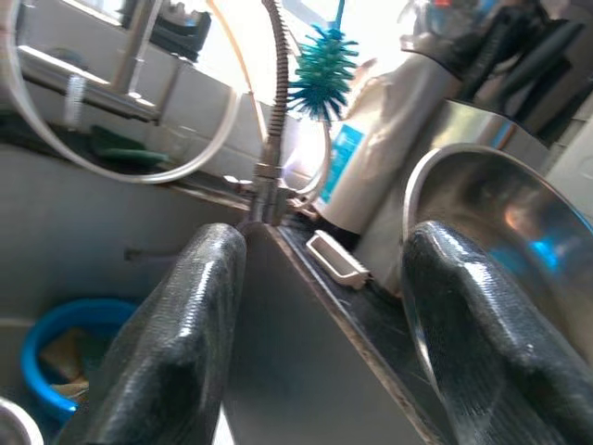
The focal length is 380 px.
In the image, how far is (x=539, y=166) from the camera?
38.1 centimetres

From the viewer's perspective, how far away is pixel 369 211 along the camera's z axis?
467 millimetres

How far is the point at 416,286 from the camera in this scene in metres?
0.088

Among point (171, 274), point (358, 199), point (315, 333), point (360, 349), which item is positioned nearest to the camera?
point (171, 274)

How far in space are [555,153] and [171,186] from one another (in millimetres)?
426

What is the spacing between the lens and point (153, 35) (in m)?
0.407

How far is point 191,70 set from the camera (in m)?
0.431

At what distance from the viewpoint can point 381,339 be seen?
1.073ft

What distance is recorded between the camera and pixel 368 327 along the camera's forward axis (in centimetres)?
33.7

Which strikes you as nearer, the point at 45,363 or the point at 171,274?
the point at 171,274

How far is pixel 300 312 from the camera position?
381mm

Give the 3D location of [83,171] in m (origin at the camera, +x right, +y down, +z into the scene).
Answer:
(-0.226, -0.051, 0.386)

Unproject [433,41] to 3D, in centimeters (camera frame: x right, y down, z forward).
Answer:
(15.6, -20.8, 42.8)

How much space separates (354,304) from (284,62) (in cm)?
23.3

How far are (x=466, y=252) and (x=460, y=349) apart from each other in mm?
19

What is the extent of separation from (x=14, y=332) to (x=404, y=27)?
0.585 m

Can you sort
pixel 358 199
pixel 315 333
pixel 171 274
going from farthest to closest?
pixel 358 199
pixel 315 333
pixel 171 274

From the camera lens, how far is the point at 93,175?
39.3 cm

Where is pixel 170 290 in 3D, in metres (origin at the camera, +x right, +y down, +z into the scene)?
(-0.023, 0.012, 0.065)

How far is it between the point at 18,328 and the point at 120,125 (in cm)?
26.5

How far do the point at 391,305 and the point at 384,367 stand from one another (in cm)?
11.3

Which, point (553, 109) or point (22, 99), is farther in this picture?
point (553, 109)

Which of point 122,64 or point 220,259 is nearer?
point 220,259
